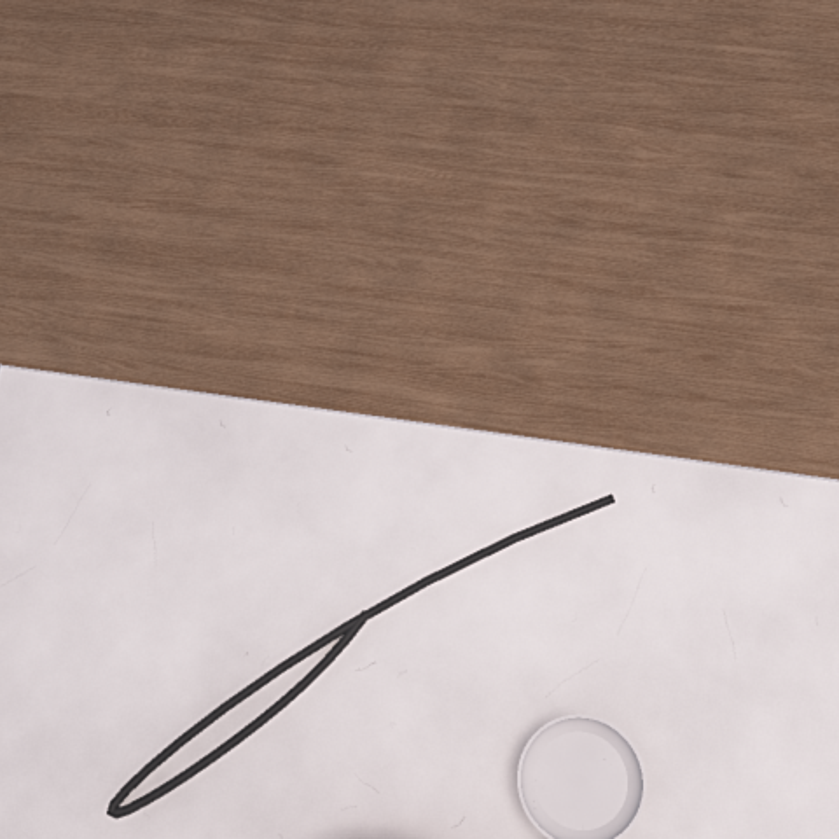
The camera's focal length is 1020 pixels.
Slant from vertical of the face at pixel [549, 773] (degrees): 90
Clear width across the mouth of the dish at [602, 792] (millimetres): 53
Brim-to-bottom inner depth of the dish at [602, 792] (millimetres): 7
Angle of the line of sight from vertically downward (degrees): 18
